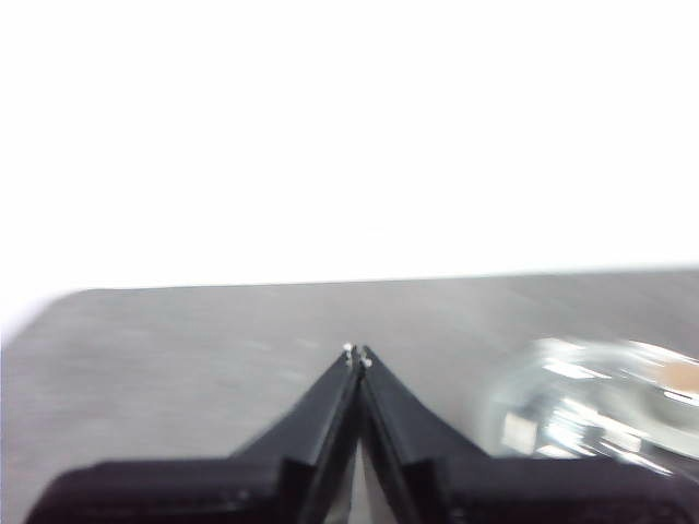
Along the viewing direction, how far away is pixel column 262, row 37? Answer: 71.2cm
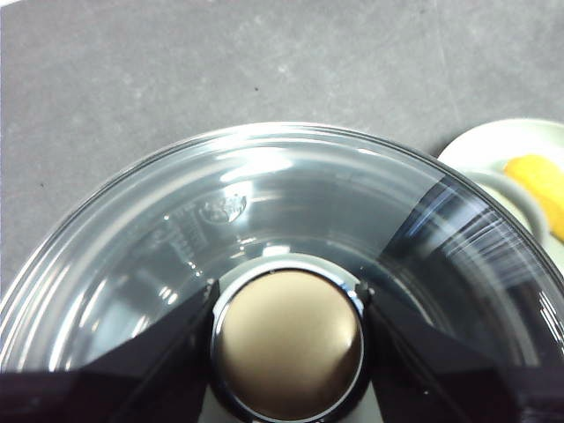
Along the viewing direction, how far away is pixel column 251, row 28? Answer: 46.5cm
